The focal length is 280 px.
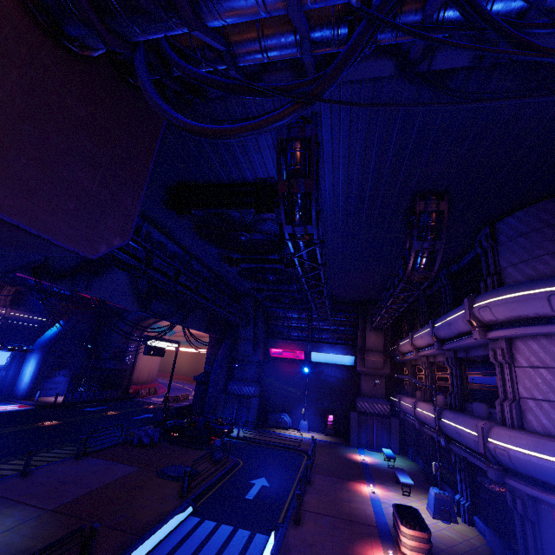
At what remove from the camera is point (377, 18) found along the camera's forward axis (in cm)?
387

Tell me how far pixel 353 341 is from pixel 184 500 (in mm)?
21848

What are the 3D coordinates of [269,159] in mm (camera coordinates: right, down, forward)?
(-290, -4172, 9781)

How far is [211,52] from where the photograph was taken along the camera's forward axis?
5.39m

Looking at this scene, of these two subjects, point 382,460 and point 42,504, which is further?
point 382,460

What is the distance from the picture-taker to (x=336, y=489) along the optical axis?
582 inches

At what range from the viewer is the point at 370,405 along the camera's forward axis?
83.3 feet

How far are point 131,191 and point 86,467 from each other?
1517 cm

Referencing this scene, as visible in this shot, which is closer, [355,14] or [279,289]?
[355,14]

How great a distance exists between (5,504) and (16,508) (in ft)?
2.02

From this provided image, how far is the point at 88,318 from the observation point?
35438 millimetres

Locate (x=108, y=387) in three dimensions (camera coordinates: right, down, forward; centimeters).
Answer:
(-2051, 1334, 3375)

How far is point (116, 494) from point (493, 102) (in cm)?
1673

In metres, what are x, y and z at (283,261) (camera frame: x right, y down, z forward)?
(0.33, -0.95, 16.38)

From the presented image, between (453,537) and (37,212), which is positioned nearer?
(37,212)

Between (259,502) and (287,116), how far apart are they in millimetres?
15549

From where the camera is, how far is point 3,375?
28250 millimetres

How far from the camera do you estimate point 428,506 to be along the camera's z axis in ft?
44.0

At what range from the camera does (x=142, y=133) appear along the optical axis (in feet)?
21.7

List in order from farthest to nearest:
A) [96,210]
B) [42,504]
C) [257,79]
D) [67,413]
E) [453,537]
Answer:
[67,413], [453,537], [42,504], [257,79], [96,210]

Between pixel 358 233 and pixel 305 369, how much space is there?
19.2 meters

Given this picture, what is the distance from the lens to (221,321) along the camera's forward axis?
102 ft

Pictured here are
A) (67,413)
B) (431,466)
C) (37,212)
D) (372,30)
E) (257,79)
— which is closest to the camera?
(372,30)
